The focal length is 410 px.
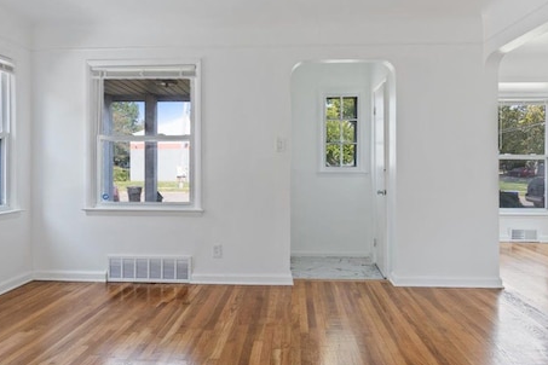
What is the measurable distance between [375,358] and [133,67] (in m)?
3.44

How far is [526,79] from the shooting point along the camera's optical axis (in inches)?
223

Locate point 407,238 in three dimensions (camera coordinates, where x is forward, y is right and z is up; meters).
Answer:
(4.04, 1.29, -0.55)

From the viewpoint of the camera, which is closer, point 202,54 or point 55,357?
point 55,357

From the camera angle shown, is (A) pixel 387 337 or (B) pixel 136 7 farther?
(B) pixel 136 7

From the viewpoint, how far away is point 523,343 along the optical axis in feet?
9.05

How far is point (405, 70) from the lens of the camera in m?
4.02

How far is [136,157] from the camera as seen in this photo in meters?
4.29

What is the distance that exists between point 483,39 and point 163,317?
379 centimetres

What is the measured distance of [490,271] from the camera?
13.2ft

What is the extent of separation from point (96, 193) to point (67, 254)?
2.22 feet

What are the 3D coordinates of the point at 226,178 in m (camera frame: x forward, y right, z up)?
(4.13, -0.47, 0.04)

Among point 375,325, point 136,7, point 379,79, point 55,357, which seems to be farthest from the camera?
point 379,79

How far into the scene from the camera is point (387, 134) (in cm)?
436

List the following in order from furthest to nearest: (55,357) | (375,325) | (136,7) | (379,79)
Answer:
(379,79)
(136,7)
(375,325)
(55,357)

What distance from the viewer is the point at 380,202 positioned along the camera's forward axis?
4768 millimetres

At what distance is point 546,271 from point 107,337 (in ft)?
14.9

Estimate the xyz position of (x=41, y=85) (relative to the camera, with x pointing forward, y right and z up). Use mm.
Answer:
(4165, -2350, 986)

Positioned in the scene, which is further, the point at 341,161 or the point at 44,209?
the point at 341,161

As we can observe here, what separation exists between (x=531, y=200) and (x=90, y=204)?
6.26 meters

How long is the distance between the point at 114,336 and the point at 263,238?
170 cm

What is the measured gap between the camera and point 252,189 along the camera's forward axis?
4.12 meters

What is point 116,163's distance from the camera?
4303mm
